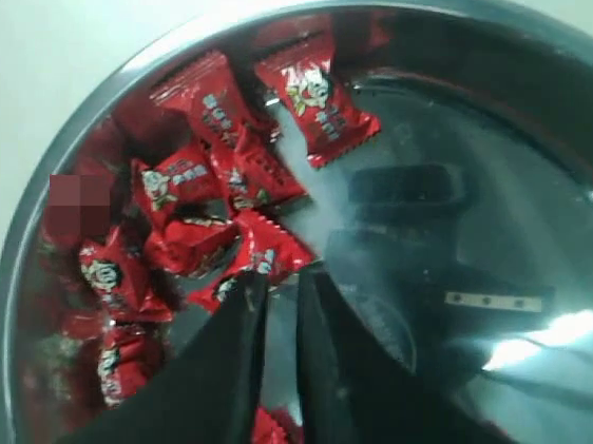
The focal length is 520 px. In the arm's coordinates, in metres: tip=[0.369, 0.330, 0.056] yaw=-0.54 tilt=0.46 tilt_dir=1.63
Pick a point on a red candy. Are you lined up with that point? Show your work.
Red candy: at (333, 127)
Going straight down, the gripper lands at: (333, 262)
Gap right in the image: about 0.001 m
Gap up in the image: about 0.047 m
Image right, in the arm's axes = (cos(yaw), sin(yaw)) = (cos(-0.54), sin(-0.54)) = (0.858, -0.514)
Image up, in the arm's axes = (-sin(yaw), cos(yaw)) = (0.514, 0.858)
Move = gap right * image right + gap up * image up = 0.001 * (0.858, -0.514) + 0.047 * (0.514, 0.858) = (0.025, 0.040) m
Target = tip + move = (0.369, 0.330) + (0.025, 0.040) = (0.394, 0.370) m
Distance to move = sqrt(0.025^2 + 0.040^2) = 0.047 m
Lined up (within 0.02 m)? 0.047 >= 0.02, so no
